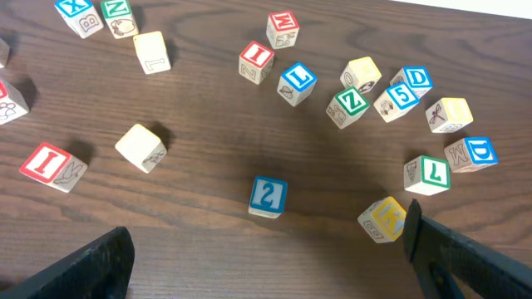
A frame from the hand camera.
> Distance the end effector must still advance to draw level with the yellow cube at x=382, y=218 in inches?
Approximately 4.9 inches.
> Relative to my gripper, is the yellow cube at x=382, y=218 on the left or the right?
Right.
